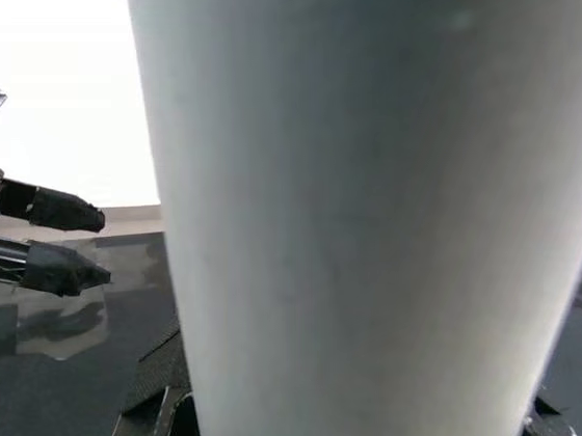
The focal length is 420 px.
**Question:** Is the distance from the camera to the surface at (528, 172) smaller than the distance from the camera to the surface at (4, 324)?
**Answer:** Yes

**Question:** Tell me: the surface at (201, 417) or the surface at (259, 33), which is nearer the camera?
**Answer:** The surface at (259, 33)

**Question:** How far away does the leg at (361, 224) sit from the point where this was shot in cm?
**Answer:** 4.4 centimetres

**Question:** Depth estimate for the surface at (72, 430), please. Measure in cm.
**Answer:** 23.1 centimetres

